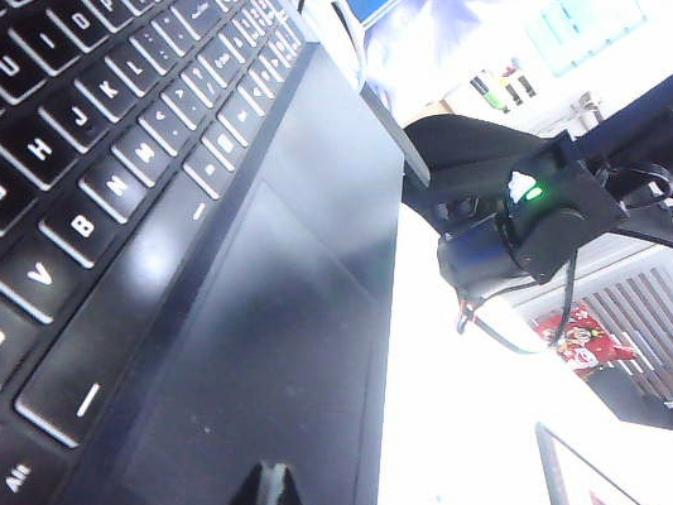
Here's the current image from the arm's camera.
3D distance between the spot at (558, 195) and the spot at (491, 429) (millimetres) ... 181
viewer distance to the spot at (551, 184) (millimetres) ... 421
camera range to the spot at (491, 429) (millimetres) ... 435
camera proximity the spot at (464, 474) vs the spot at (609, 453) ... spot at (464, 474)
